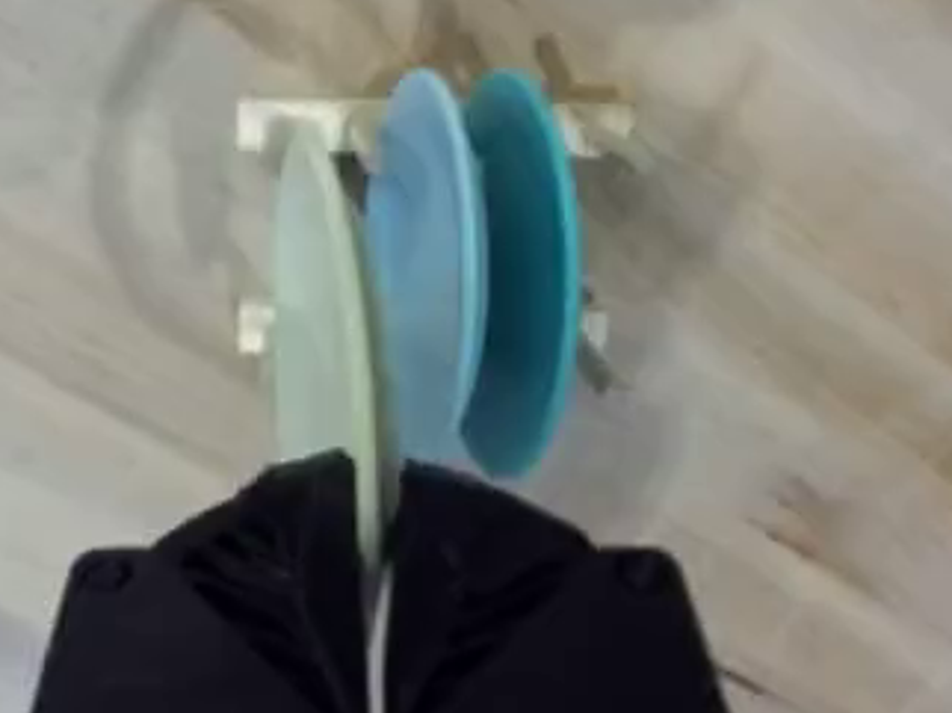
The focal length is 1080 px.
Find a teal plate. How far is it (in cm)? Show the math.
Location: (524, 264)
Edges: (521, 72), (521, 474)
Apparent size = 474 − 72 = 402 px
True size ≈ 10.4 cm
Depth = focal length × true size / apparent size = 1080 × 10.4 / 402 = 27.9 cm
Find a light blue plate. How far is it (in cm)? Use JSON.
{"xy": [421, 264], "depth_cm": 29.5}
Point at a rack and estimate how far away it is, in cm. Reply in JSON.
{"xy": [261, 122], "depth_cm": 33.6}
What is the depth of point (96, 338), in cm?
37.7
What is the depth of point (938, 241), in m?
0.38
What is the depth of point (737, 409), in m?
0.40
